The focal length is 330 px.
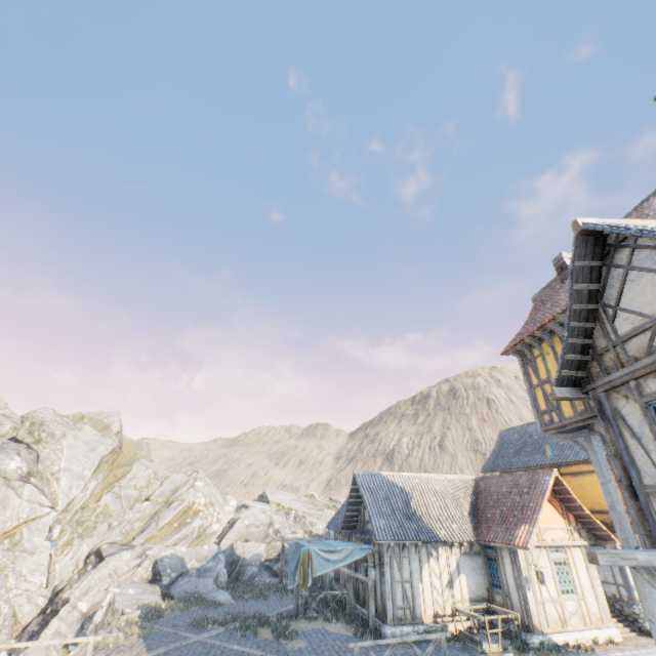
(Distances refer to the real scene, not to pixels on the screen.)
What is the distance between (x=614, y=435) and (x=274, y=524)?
2814 cm

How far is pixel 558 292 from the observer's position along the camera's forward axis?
38.8 feet

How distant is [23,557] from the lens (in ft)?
64.6

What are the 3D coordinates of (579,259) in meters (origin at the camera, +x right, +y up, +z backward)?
(5.37, 1.45, -7.00)

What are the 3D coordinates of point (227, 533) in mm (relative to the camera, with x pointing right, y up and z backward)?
(-7883, -16046, -25609)

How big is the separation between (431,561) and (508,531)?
12.3 ft

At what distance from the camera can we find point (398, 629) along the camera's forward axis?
1340cm

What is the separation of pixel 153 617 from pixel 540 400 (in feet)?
63.0

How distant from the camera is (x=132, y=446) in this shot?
34781mm

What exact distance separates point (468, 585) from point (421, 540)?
3106 mm

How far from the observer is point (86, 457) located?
85.6 ft

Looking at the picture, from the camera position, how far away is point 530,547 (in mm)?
13133

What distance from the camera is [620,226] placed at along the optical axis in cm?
594

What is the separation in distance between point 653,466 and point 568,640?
498 inches

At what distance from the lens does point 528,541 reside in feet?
43.6

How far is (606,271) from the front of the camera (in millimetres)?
6891

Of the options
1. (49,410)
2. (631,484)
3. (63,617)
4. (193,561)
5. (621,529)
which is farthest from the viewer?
(49,410)

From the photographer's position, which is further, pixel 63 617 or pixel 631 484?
pixel 63 617

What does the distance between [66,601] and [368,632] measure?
686 inches

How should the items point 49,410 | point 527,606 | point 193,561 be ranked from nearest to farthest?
point 527,606 < point 193,561 < point 49,410

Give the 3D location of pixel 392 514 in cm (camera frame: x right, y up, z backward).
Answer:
(314, -913, -1609)

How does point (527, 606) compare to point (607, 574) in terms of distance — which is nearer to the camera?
point (527, 606)

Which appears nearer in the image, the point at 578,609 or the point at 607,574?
the point at 578,609
